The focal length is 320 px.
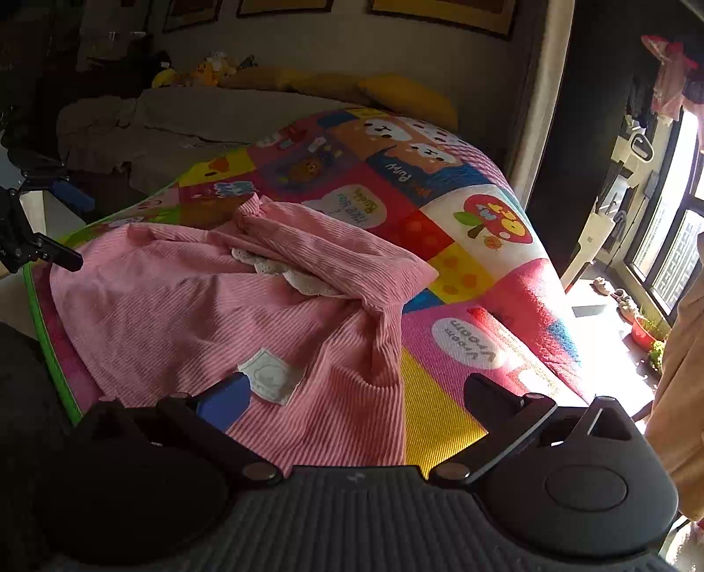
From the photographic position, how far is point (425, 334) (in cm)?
34.3

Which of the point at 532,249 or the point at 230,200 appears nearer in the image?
the point at 532,249

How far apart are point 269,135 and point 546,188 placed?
35.30 inches

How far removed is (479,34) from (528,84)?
58.1 cm

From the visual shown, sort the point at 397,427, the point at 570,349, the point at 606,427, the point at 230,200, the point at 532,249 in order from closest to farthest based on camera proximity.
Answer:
1. the point at 606,427
2. the point at 397,427
3. the point at 570,349
4. the point at 532,249
5. the point at 230,200

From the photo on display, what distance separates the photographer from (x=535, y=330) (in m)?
0.375

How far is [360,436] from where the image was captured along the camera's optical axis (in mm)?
216

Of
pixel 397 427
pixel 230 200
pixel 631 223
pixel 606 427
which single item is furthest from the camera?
pixel 631 223

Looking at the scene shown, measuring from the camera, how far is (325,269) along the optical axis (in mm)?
340

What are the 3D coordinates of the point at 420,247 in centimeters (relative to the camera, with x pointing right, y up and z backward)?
(10.1, 7.7, -50.6)

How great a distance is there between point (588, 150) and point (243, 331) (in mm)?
1173

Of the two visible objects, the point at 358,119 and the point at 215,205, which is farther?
the point at 358,119

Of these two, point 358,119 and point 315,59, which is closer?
point 358,119

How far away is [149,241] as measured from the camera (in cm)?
34.2

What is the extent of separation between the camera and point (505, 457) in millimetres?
60

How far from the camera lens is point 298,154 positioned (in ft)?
2.435

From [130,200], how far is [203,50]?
136.3cm

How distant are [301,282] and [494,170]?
63.1 cm

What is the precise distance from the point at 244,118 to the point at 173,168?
609 mm

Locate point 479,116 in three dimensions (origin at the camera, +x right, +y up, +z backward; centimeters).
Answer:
(52.5, 76.9, -118.3)

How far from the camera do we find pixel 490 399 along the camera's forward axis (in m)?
0.104

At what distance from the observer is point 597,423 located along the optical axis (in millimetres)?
69

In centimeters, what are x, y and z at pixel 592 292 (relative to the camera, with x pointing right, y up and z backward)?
(193.3, 3.4, -218.5)
